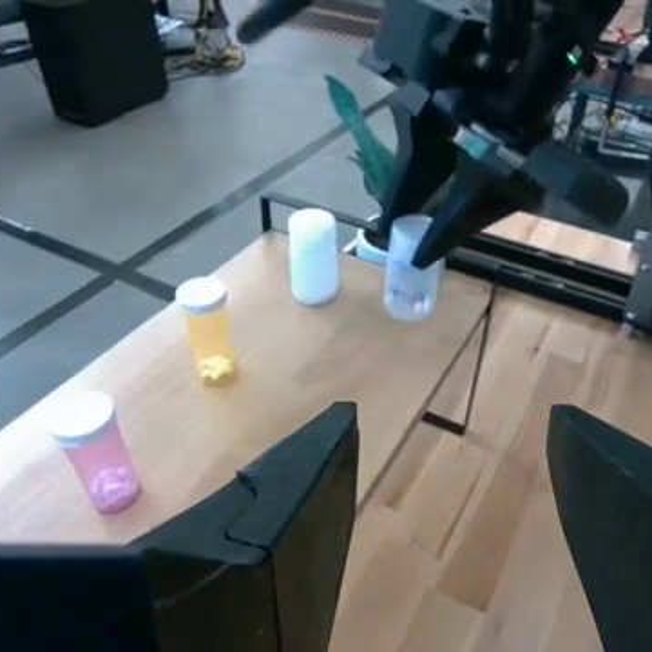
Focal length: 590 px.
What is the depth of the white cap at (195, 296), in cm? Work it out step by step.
True span ≈ 2.8 cm
Opposite edges: (176, 296), (227, 296)
Span in pixels = 227 − 176 = 51 px
Distance from the camera = focal length × true span ÷ span in pixels = 590 × 2.8 ÷ 51 = 32.4 cm
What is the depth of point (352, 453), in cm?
9.5
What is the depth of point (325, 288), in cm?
41.3
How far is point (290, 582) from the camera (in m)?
0.064
